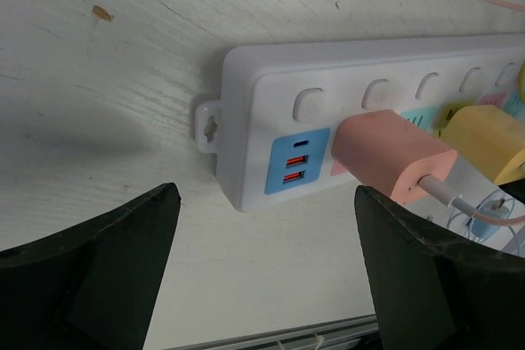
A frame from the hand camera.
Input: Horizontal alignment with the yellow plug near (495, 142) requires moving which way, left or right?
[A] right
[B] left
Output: [A]
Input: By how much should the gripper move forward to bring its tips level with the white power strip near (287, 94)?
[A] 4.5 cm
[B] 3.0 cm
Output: [B]
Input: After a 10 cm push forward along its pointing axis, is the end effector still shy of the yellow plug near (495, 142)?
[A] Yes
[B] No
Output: [B]
